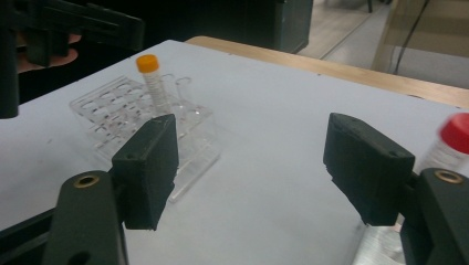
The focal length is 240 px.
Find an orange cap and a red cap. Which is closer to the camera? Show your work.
Orange cap: at (147, 61), depth ≈ 23.5 cm
Red cap: at (455, 129), depth ≈ 12.0 cm
Comparison: 12.0 < 23.5
Answer: red cap
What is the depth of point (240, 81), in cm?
43.4
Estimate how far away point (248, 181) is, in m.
0.265
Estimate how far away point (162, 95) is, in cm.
26.5
